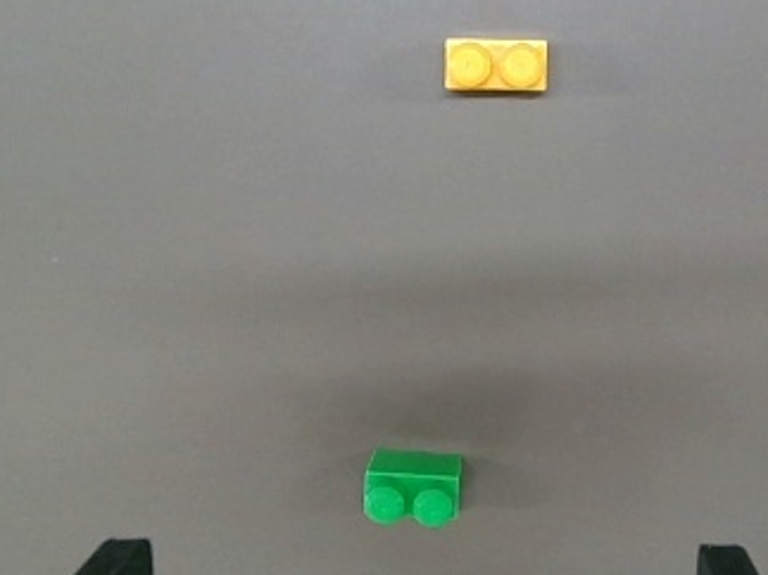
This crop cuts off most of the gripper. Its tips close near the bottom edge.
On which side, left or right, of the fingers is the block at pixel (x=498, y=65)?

right

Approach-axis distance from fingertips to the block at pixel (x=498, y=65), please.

approximately 0.409 meters

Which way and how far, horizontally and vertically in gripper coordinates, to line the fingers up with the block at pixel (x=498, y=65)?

right 0.016 meters; up 0.119 meters

